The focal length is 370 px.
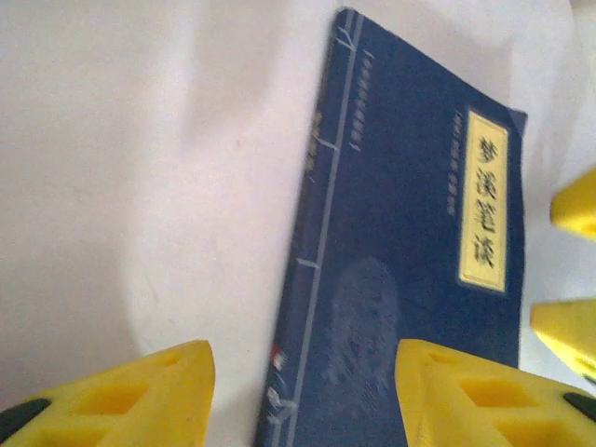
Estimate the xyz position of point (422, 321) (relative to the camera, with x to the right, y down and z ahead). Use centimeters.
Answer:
(5.3, 4.2, 15.6)

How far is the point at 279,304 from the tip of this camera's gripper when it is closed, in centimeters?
4.4

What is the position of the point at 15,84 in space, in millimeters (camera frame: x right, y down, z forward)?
(-81, -40, 103)

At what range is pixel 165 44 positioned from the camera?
0.126m

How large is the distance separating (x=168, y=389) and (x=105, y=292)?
54 millimetres

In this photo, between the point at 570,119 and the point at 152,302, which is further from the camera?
the point at 570,119

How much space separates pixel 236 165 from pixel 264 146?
1.4cm

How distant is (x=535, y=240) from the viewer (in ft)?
0.752

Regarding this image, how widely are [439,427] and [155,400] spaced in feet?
0.170

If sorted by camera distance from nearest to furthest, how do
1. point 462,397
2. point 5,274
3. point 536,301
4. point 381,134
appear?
point 462,397 < point 5,274 < point 381,134 < point 536,301

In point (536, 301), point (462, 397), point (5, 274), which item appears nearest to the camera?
point (462, 397)

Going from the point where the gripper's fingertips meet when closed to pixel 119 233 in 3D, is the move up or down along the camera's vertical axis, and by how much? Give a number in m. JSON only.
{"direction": "up", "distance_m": 0.032}

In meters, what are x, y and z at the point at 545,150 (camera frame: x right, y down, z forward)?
(0.170, -0.050, 0.250)

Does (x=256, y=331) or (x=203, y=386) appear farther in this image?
(x=256, y=331)

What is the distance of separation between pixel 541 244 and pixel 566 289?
3.9 cm

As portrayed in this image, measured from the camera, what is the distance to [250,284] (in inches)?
5.17

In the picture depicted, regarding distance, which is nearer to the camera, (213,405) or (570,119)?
(213,405)

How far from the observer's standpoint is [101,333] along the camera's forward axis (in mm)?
106

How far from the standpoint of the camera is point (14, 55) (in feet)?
0.341

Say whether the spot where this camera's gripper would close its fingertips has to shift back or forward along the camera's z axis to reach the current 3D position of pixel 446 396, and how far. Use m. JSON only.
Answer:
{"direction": "back", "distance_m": 0.029}

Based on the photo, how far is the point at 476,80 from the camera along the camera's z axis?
0.219 m

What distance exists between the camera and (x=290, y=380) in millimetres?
127

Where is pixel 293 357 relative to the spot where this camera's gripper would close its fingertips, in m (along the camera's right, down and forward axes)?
(-0.003, 0.012, 0.035)

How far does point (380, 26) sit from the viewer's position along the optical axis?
6.79 inches

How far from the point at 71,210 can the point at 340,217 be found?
0.294 ft

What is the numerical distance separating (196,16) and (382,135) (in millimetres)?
87

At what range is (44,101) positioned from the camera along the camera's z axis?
0.106m
